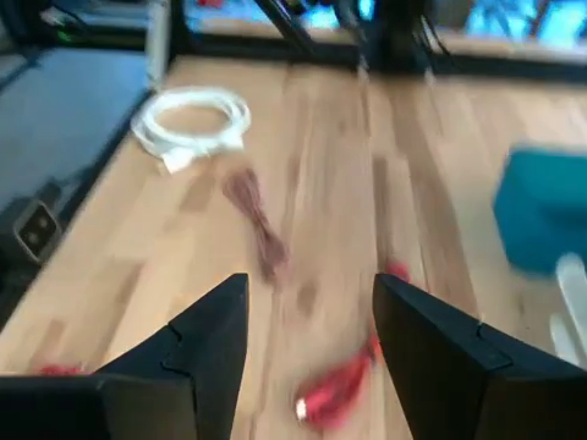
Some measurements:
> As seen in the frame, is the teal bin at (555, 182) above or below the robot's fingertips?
The teal bin at (555, 182) appears above the robot's fingertips in the frame.
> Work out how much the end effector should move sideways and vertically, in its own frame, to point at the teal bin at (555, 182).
It's 29.0 cm to the right and 5.6 cm down in the gripper's frame.
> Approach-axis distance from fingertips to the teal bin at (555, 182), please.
About 32.0 cm along the axis.
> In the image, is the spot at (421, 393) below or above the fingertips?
In the image, the spot at (421, 393) is below the fingertips.
